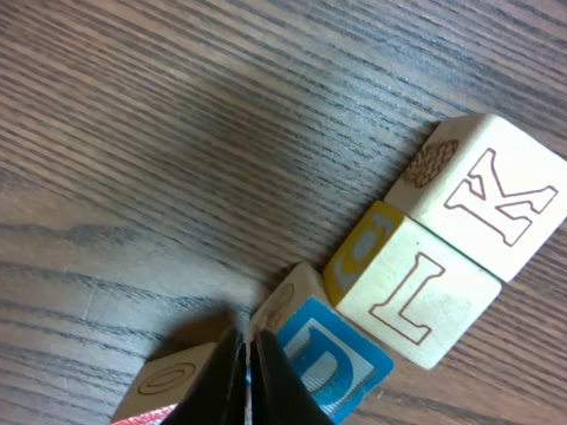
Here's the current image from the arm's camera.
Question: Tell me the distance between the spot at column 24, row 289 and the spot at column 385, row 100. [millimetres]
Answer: 138 mm

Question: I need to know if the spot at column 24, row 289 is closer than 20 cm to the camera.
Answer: yes

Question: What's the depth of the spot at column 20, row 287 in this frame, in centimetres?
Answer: 12.7 cm

